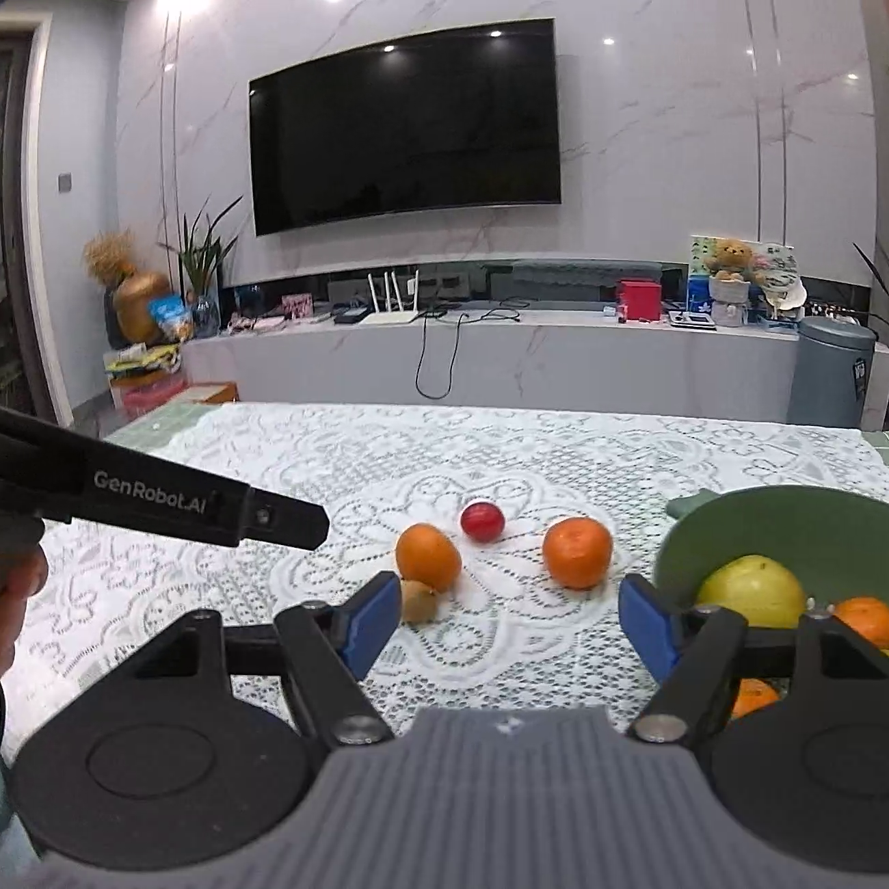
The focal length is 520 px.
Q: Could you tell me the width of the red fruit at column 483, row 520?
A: 3.2 cm
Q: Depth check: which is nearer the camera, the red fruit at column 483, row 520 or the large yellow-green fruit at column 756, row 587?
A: The large yellow-green fruit
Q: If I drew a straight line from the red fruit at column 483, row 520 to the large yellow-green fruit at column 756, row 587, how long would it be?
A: 20.3 cm
